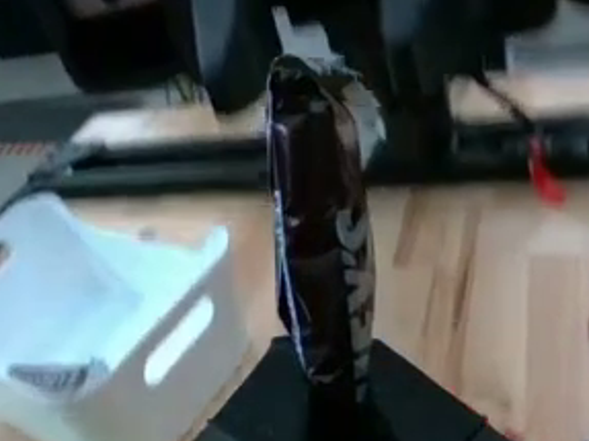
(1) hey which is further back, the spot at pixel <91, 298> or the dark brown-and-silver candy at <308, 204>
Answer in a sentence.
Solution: Given the spot at pixel <91, 298> and the dark brown-and-silver candy at <308, 204>, the farther one from the lens is the spot at pixel <91, 298>.
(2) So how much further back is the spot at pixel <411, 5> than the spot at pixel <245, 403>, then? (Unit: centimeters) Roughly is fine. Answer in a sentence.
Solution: Subtracting the depth of the spot at pixel <245, 403> from that of the spot at pixel <411, 5> gives 4 cm.
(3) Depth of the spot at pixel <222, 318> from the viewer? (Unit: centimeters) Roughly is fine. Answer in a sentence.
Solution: The camera depth at the spot at pixel <222, 318> is 37 cm.
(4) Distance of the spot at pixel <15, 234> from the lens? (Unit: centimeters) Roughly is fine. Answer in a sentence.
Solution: The picture puts the spot at pixel <15, 234> at a depth of 46 cm.
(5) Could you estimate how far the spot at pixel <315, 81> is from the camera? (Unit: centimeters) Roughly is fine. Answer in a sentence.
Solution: The spot at pixel <315, 81> has a depth from the camera of 8 cm.
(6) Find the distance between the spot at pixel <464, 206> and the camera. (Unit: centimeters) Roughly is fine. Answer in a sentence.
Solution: From the viewpoint of this photo, the spot at pixel <464, 206> is 49 cm away.
